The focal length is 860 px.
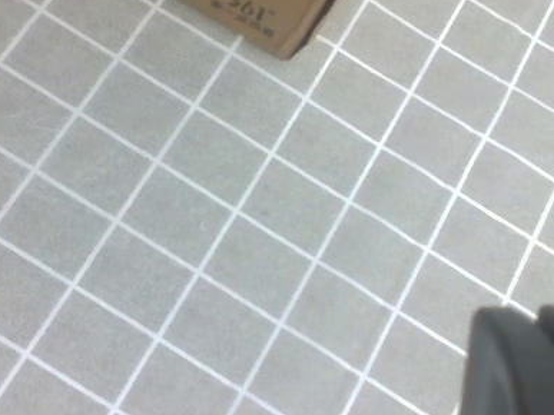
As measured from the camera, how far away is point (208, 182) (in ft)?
1.450

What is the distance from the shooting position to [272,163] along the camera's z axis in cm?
45.5

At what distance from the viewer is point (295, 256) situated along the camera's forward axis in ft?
1.447

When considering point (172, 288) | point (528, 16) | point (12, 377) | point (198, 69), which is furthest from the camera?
point (528, 16)

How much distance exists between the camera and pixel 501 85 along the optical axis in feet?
1.677

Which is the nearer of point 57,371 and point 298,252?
point 57,371

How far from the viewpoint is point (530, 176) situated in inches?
19.48

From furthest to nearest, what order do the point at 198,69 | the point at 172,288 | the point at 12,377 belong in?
the point at 198,69 → the point at 172,288 → the point at 12,377

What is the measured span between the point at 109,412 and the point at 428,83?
0.255 meters

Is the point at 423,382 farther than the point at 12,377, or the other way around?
the point at 423,382

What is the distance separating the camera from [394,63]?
49.7 cm

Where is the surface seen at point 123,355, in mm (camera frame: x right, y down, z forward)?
(-72, 70, 401)

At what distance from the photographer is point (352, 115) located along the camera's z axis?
478 millimetres

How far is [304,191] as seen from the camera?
45.5cm

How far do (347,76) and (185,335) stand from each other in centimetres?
17.5

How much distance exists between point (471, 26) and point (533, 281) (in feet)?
0.506

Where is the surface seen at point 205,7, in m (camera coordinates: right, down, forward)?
(-0.039, -0.109, 0.467)

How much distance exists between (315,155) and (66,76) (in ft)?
0.452

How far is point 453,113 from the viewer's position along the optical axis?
49.6 cm

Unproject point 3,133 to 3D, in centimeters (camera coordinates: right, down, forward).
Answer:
(-13.6, -3.7, 42.1)

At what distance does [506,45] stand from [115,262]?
0.267 metres

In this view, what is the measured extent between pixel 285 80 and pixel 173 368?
0.170 m

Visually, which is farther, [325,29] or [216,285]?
[325,29]
